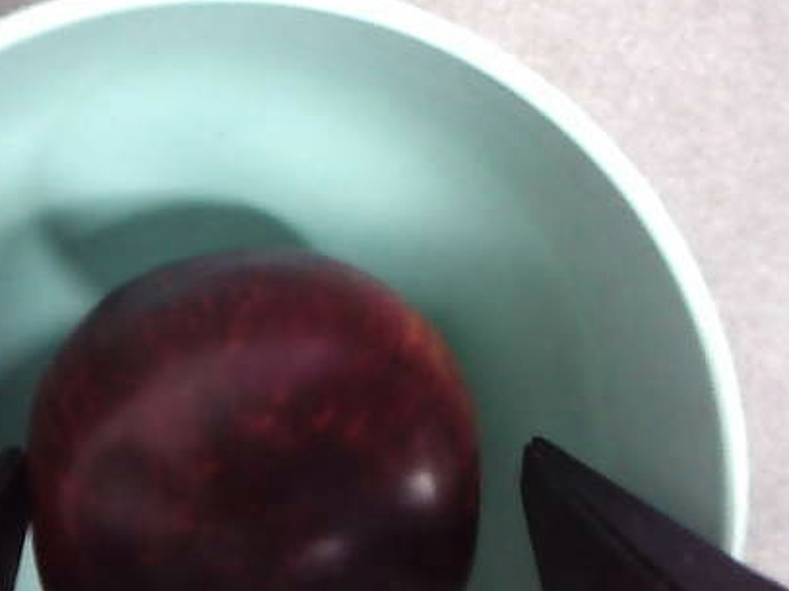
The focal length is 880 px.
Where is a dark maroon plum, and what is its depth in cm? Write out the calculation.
Pixel: (254, 473)
Endpoints: (33, 501), (478, 469)
Apparent size = sqrt((478 - 33)**2 + (501 - 469)**2) = 446 px
Actual size ~ 5.3 cm
Distance = focal length * actual size / apparent size = 880 * 5.3 / 446 = 10.5 cm
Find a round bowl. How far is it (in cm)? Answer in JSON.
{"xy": [113, 130], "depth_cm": 13.2}
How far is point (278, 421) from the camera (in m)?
0.098
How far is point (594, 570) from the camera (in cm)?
9.9
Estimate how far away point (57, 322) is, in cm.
14.7
